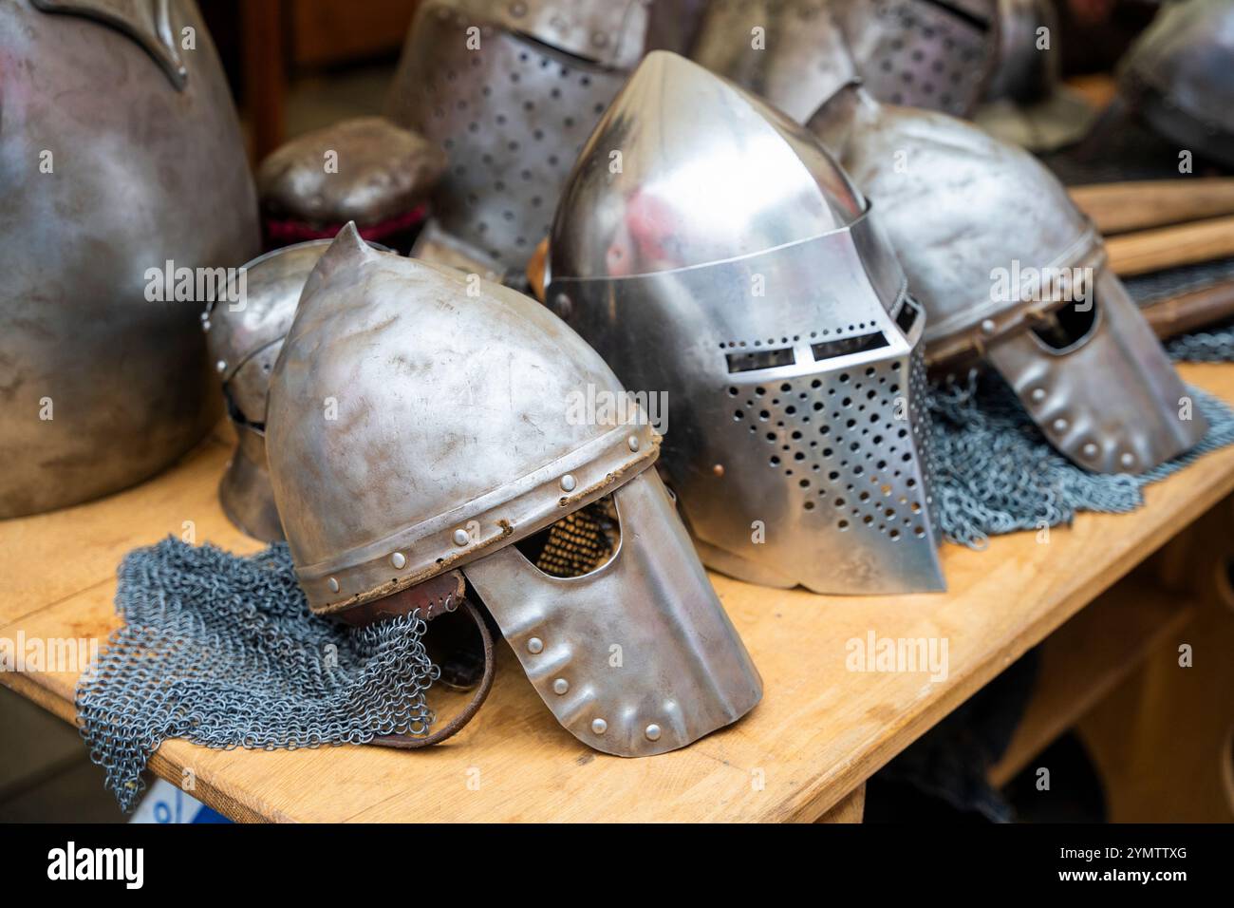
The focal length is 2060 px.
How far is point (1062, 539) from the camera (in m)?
1.278
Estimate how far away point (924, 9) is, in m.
1.568
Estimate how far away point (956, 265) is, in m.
1.311
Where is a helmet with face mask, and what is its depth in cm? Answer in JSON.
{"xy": [753, 333], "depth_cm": 116.6}
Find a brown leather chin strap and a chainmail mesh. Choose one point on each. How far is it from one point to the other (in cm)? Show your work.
Brown leather chin strap: pixel (428, 611), depth ≈ 105.1 cm
Chainmail mesh: pixel (239, 665), depth ≈ 111.7 cm
Gap across the image ≈ 11.4 cm
Depth gap = 111.7 - 105.1 = 6.6 cm
Total distance = √(gap across the image² + depth gap²) = √(11.4² + 6.6²) = 13.2 cm
